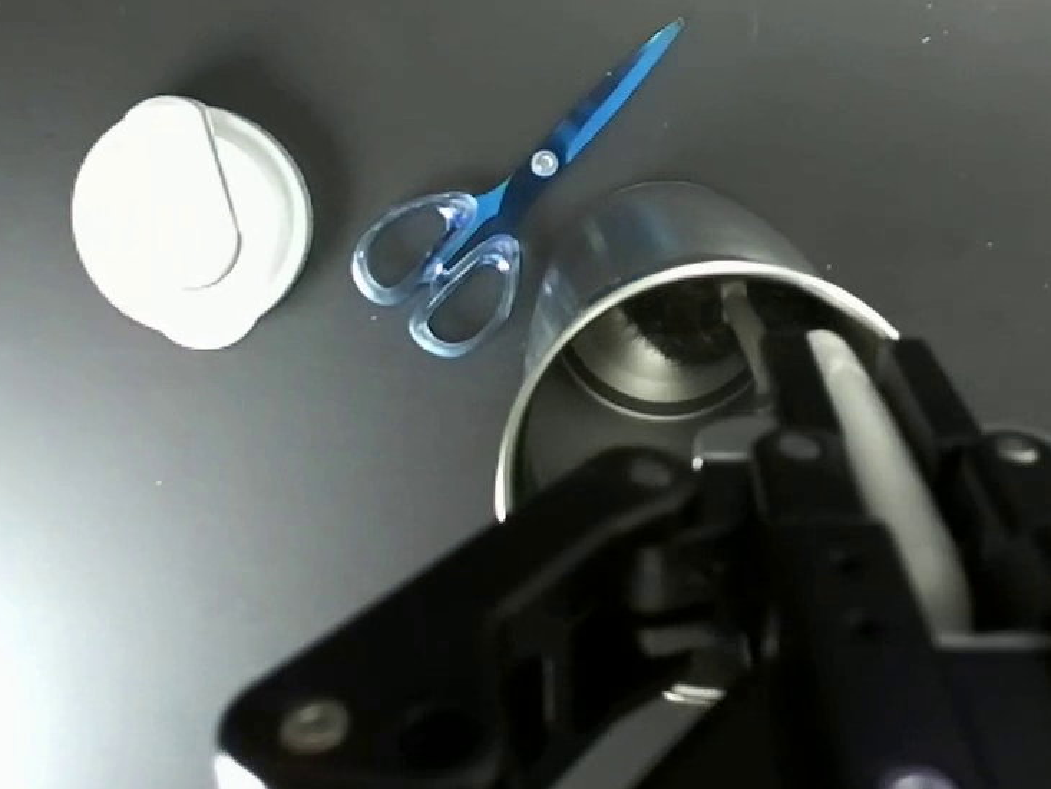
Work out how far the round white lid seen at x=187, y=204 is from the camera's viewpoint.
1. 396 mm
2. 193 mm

1

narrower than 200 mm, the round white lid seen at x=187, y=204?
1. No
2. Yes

2

